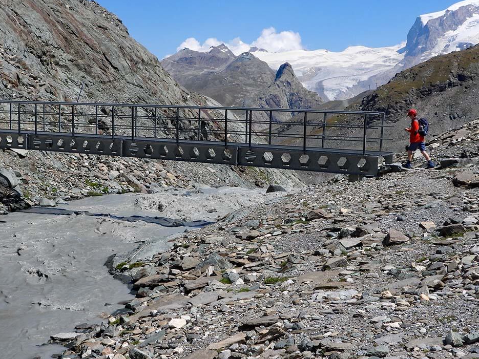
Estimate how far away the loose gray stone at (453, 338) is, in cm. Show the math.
Opposite edges: (443, 340), (463, 340)
Physical size ≈ 24.1 cm
Apparent size = 463 − 443 = 20 px
Focal length ≈ 540 px
Distance = focal length × physical size ÷ apparent size = 540 × 24.1 ÷ 20 = 650.7 cm
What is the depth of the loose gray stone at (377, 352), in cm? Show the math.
Opposite edges: (366, 351), (389, 351)
Physical size ≈ 27.7 cm
Apparent size = 389 − 366 = 23 px
Distance = focal length × physical size ÷ apparent size = 540 × 27.7 ÷ 23 = 650.3 cm
